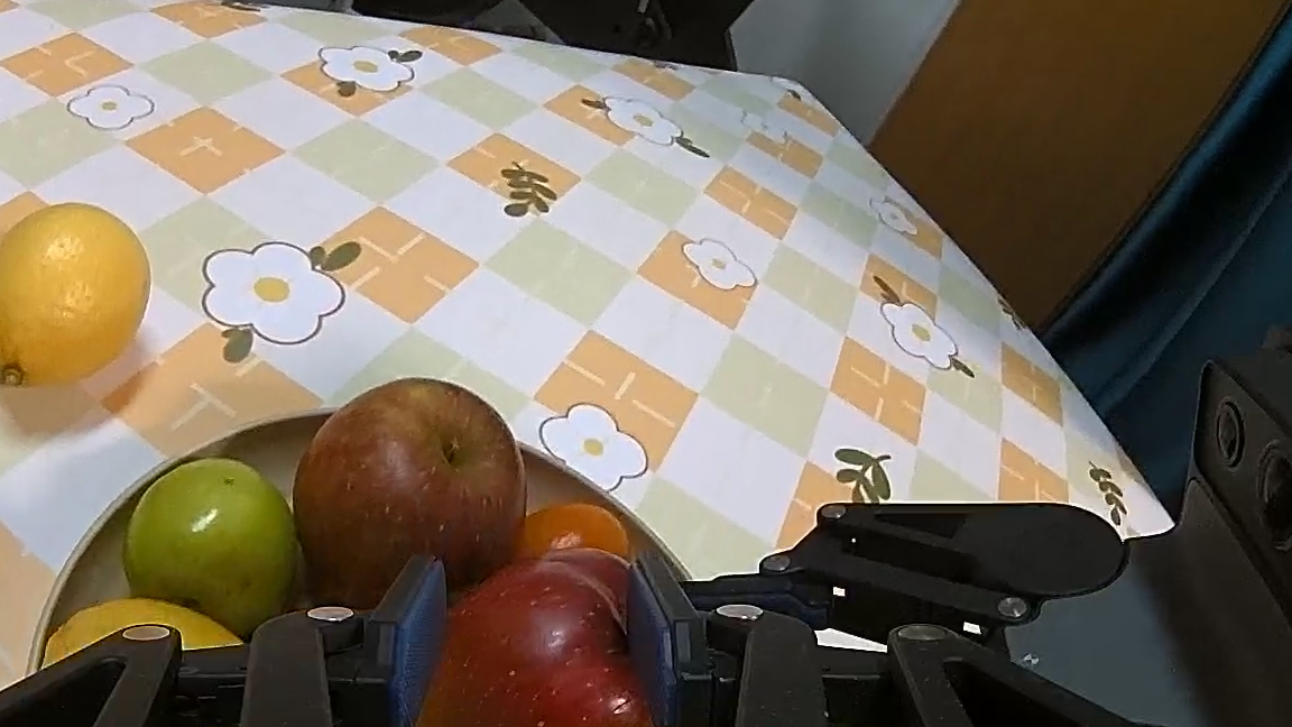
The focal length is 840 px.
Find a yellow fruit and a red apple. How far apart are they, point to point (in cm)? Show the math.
Yellow fruit: pixel (65, 282), depth ≈ 22.1 cm
Red apple: pixel (414, 469), depth ≈ 20.4 cm
Offset across the image ≈ 12.0 cm
Depth offset = 22.1 − 20.4 = 1.7 cm
Total distance = √(offset across the image² + depth offset²) = √(12.0² + 1.7²) = 12.1 cm
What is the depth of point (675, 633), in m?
0.11
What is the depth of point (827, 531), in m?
0.21
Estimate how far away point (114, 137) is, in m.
0.34
